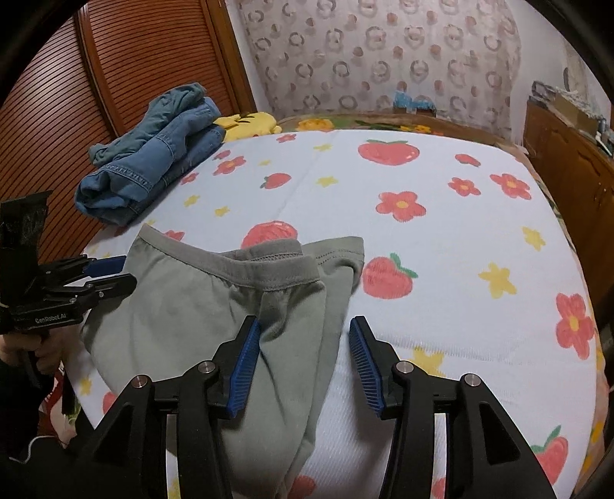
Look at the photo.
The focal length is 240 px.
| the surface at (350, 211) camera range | 19.8 cm |
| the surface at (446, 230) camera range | 16.3 cm |
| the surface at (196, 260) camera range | 17.7 cm |
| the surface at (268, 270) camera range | 13.8 cm |
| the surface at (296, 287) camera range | 13.3 cm |
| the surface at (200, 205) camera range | 26.2 cm |
